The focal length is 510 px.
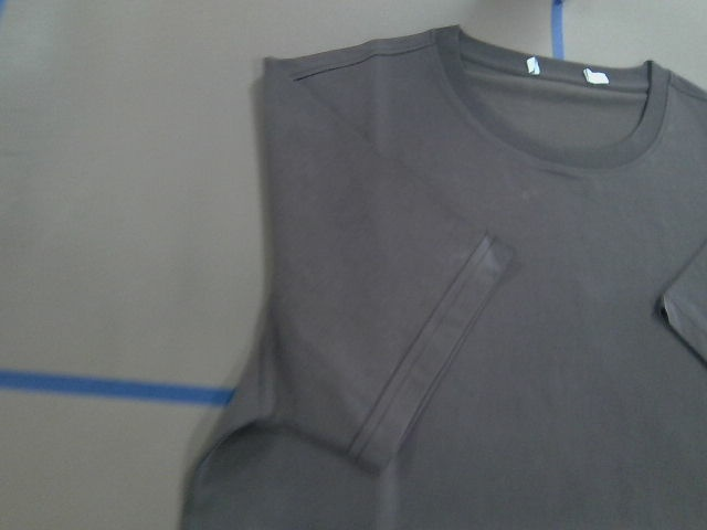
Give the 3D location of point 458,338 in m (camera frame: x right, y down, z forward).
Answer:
(0.066, 0.044, 0.324)

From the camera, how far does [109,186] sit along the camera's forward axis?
0.32m

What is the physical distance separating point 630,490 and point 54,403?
33.7 cm

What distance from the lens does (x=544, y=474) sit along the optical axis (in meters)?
0.31

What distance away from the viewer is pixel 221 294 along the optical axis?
308mm

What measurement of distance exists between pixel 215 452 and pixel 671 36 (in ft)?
1.63

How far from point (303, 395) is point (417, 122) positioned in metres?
0.21

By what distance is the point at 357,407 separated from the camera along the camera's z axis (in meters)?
0.30

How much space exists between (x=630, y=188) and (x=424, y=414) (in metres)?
0.24

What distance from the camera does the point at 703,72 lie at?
443 millimetres

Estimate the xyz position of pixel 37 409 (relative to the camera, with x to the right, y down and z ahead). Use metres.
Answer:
(-0.168, 0.075, 0.271)

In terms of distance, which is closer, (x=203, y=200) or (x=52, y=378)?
(x=52, y=378)

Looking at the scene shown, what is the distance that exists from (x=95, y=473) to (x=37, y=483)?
2.8 cm

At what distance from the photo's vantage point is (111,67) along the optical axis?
34.1cm

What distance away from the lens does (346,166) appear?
0.35m

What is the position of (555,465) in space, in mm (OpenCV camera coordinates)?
(121, 119, 310)

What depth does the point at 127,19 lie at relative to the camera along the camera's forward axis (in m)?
0.35

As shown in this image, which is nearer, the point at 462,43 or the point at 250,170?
the point at 250,170

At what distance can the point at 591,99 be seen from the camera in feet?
1.34

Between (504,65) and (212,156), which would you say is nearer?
(212,156)

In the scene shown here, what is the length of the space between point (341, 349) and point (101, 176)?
0.600 ft

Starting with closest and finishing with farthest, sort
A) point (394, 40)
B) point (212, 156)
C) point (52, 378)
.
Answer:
point (52, 378) < point (212, 156) < point (394, 40)

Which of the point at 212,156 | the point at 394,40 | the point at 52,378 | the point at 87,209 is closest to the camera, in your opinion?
the point at 52,378
